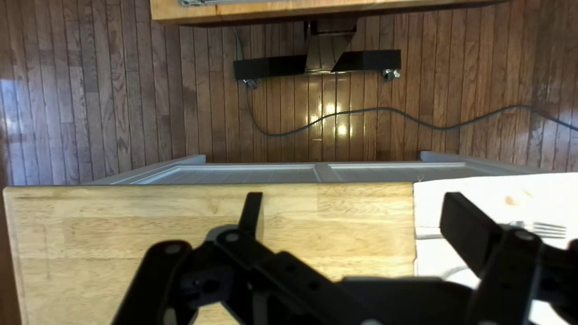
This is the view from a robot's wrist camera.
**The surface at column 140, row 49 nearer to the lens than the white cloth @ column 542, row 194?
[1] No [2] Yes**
[1] No

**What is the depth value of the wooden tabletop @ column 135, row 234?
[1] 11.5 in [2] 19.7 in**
[2] 19.7 in

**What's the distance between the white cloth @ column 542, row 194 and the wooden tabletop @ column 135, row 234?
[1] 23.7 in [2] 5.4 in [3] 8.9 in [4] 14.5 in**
[1] 23.7 in

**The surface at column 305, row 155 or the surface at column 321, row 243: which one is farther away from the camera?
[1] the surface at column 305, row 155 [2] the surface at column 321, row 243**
[1] the surface at column 305, row 155

